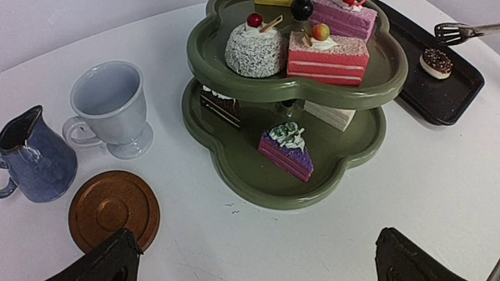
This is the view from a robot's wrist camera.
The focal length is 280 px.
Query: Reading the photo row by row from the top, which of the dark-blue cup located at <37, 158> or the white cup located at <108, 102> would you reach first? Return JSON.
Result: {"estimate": "the white cup"}
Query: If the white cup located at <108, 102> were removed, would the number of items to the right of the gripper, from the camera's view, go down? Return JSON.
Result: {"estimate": "no"}
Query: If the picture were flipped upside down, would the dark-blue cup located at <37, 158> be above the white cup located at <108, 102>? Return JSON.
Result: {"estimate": "yes"}
